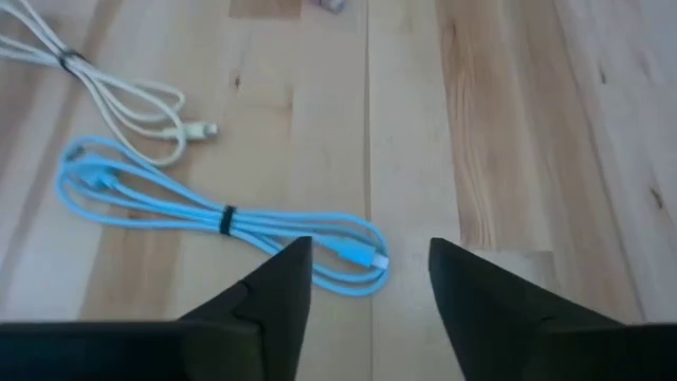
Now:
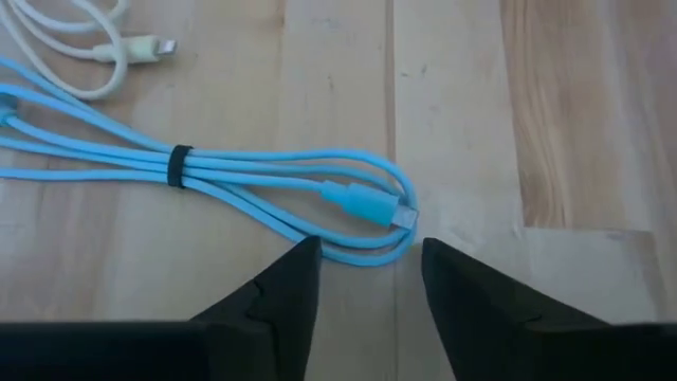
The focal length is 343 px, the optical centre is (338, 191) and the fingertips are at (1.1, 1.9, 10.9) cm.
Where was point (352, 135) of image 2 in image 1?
[341, 191]
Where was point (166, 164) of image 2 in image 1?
[219, 219]
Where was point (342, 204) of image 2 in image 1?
[338, 252]
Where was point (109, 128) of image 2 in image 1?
[177, 190]
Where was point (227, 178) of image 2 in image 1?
[260, 230]
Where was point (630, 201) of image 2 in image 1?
[538, 229]
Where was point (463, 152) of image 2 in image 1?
[419, 199]
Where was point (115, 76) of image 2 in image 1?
[178, 151]
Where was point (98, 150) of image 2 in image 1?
[170, 205]
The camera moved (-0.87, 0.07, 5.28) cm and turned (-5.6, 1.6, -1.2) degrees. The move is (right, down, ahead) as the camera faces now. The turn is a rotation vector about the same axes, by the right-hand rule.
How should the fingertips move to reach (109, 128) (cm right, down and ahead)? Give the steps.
In image 1: (177, 190)
Lens distortion: small
Corrected for the turn = (177, 190) rotated by (5.6, -1.6, 1.2) degrees = (165, 153)
Shift in x = 165 - 109 = 56 px
Pixels from centre = 165 - 338 = -173 px
Depth = (focal length * move right - pixels from centre * move ahead) / shift = (343 * (-0.87) - (-173) * 5.28) / 56 = (-298.41 - (-913.44)) / 56 = 615.03 / 56 = 11.0 cm
Right of the camera = (x - centre x) * depth / focal length = (109 - 338) * 11.0 / 343 = -7.3 cm
Down from the camera = (y - centre y) * depth / focal length = (128 - 191) * 11.0 / 343 = -2.0 cm
From the fingertips = (right, down, depth) - fingertips = (-7.3, -2.0, 11.0) - (1.1, 1.9, 10.9) = (-8.4, -3.9, 0.1) cm
Would the fingertips close on that exact spot? no
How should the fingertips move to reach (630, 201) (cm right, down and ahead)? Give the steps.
In image 1: (538, 229)
Lens distortion: small
Corrected for the turn = (538, 229) rotated by (5.6, -1.6, 1.2) degrees = (524, 199)
Shift in x = 524 - 630 = -106 px
Pixels from centre = 524 - 338 = 186 px
Depth = (focal length * move right - pixels from centre * move ahead) / shift = (343 * (-0.87) - 186 * 5.28) / (-106) = (-298.41 - 982.08) / (-106) = -1280.49 / (-106) = 12.1 cm
Right of the camera = (x - centre x) * depth / focal length = (630 - 338) * 12.1 / 343 = 10.3 cm
Down from the camera = (y - centre y) * depth / focal length = (201 - 191) * 12.1 / 343 = 0.4 cm
From the fingertips = (right, down, depth) - fingertips = (10.3, 0.4, 12.1) - (1.1, 1.9, 10.9) = (9.2, -1.5, 1.2) cm
Would the fingertips close on that exact spot? no
